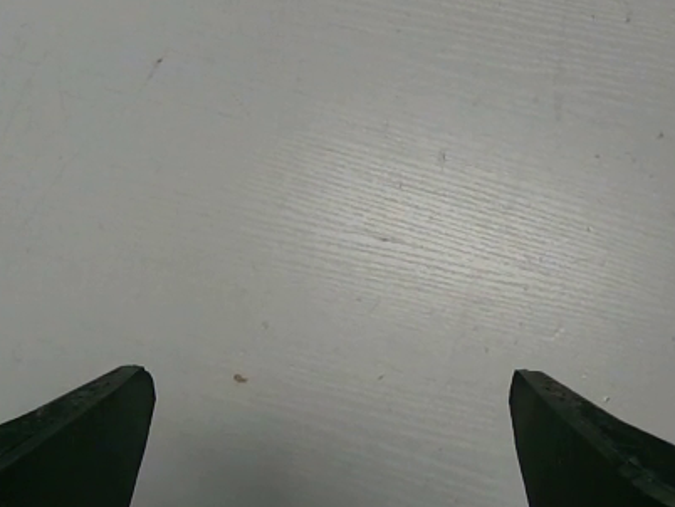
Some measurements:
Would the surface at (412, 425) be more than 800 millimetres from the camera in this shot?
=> No.
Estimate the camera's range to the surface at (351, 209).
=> 34.2 centimetres.
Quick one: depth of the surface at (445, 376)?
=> 33.0 centimetres.
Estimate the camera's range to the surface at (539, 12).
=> 35.0 centimetres.
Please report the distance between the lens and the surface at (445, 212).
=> 34.0 centimetres.
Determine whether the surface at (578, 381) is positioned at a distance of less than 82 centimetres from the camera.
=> Yes.
